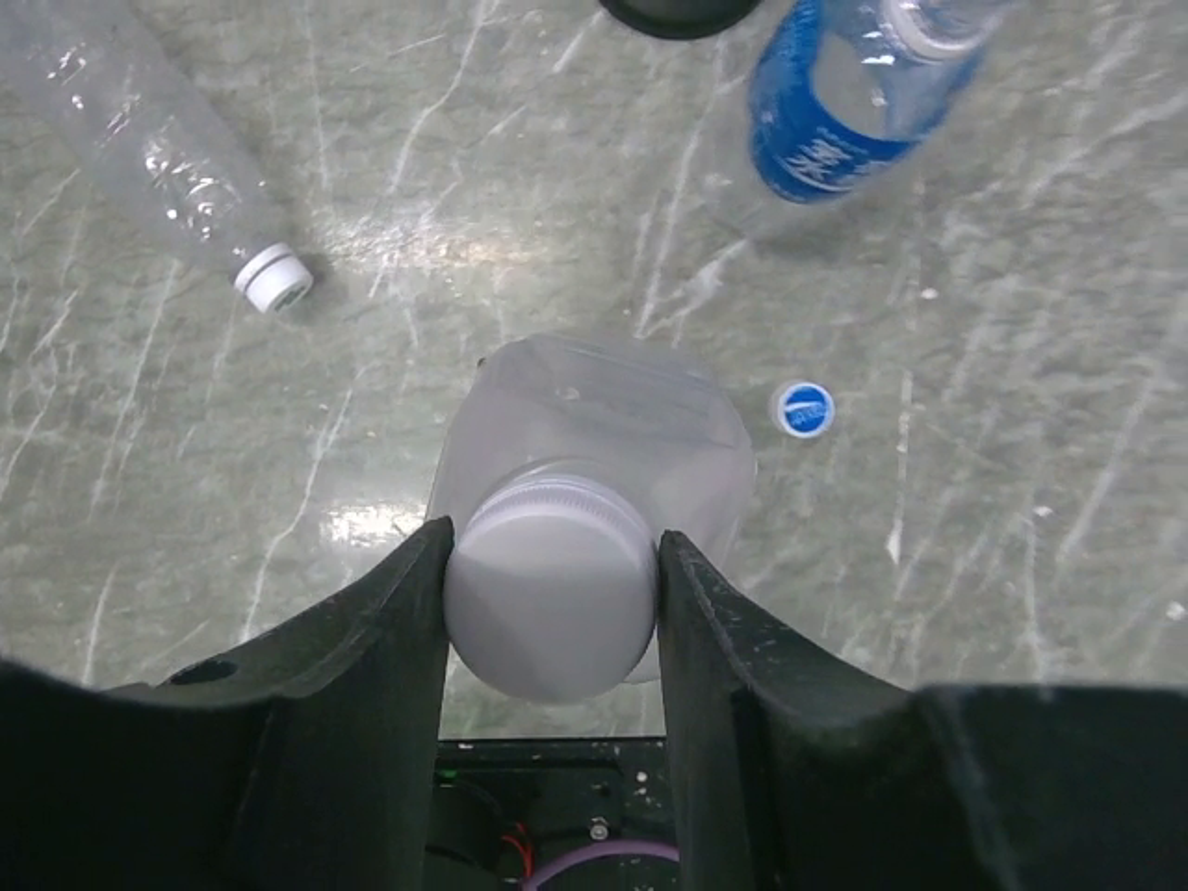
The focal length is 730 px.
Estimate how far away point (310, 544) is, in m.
0.40
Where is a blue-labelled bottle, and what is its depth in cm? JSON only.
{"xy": [856, 78], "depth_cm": 21.0}
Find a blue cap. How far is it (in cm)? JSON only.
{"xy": [802, 407], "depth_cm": 38.3}
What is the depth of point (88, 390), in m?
0.38
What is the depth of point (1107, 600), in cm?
42.2
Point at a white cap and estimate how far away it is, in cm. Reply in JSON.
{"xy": [550, 574], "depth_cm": 12.8}
